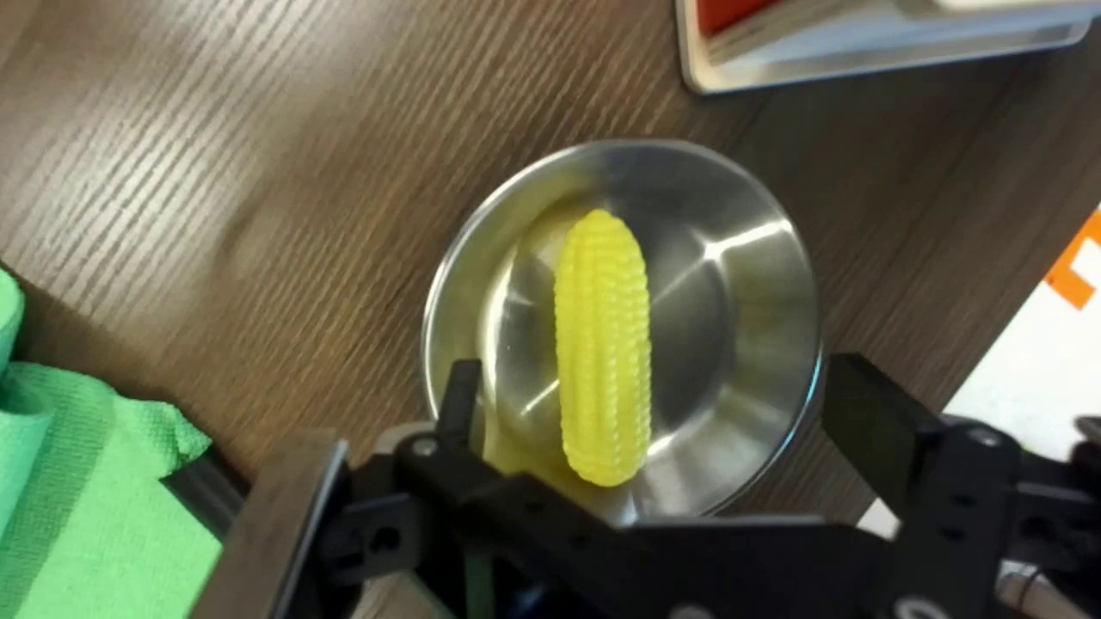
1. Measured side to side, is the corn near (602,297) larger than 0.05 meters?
no
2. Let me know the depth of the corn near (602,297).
I'd estimate 7.6 inches.
